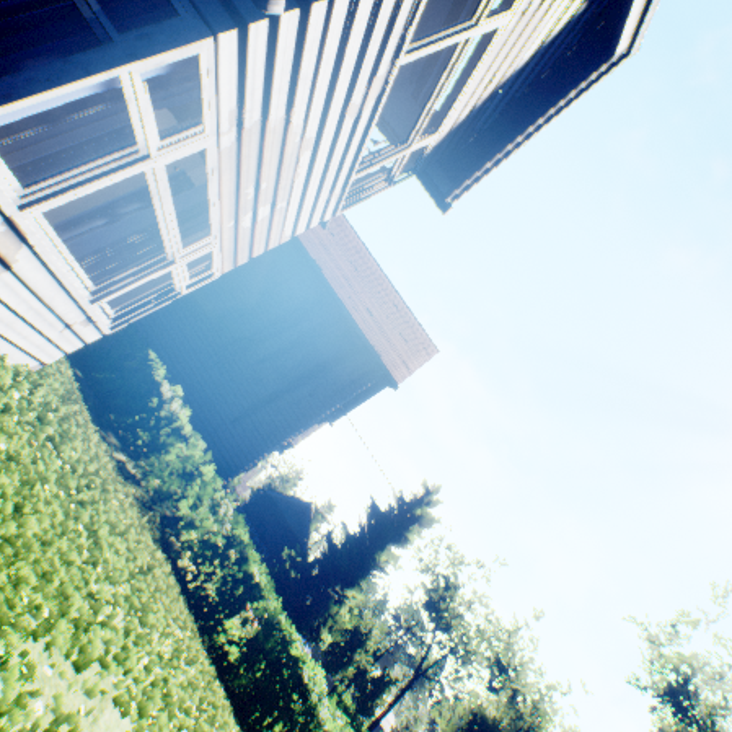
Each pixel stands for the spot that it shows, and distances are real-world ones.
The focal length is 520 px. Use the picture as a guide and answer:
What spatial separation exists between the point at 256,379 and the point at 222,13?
13.0 meters

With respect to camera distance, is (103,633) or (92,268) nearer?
(103,633)

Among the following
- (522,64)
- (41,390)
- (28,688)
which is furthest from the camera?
(522,64)

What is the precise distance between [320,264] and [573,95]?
10.5m

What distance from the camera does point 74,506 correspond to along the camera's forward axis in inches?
215

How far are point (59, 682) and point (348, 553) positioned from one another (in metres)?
34.2

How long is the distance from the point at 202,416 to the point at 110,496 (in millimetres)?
7584

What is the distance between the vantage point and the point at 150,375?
11.2 m

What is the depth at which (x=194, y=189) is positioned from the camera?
6937 mm

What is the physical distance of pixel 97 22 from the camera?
2.97 m

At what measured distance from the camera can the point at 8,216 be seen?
11.5 feet

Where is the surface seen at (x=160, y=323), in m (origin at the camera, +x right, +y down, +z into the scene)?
(-6.08, -1.32, 15.28)

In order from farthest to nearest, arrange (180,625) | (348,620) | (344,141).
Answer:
(348,620), (180,625), (344,141)

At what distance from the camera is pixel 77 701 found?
3.95 meters

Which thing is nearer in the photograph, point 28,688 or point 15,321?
point 28,688

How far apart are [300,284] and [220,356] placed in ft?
11.1

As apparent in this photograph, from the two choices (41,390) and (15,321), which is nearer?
(15,321)

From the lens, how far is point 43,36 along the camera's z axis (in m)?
3.12

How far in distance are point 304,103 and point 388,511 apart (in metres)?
36.6

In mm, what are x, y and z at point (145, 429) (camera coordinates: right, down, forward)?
(-4520, 1238, 10855)

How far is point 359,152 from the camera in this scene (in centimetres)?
603

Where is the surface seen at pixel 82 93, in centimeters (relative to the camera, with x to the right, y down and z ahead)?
(-177, -170, 305)

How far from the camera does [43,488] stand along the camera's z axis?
4.96 metres
